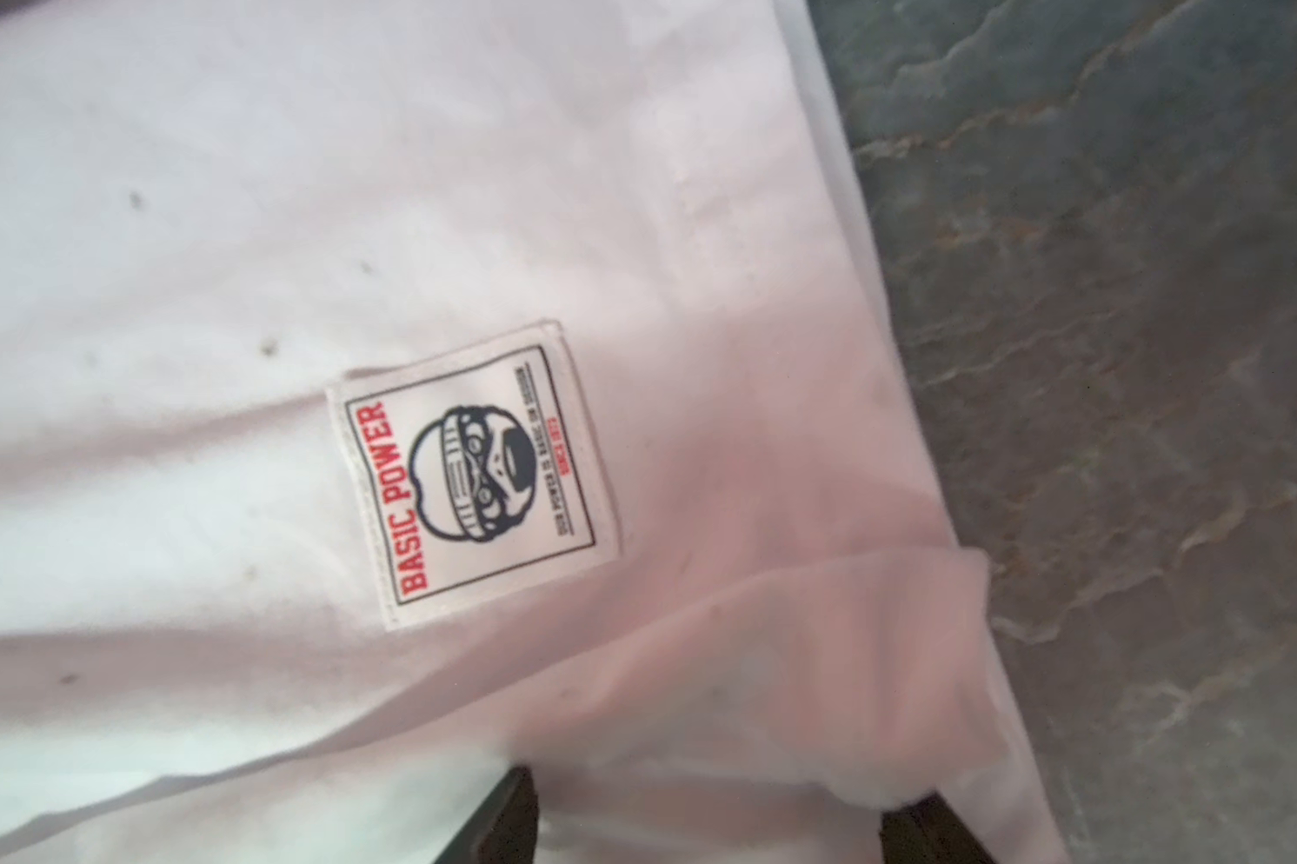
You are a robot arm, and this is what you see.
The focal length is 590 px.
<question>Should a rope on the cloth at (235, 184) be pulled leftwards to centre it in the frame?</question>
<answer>no</answer>
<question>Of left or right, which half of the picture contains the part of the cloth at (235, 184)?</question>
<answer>left</answer>
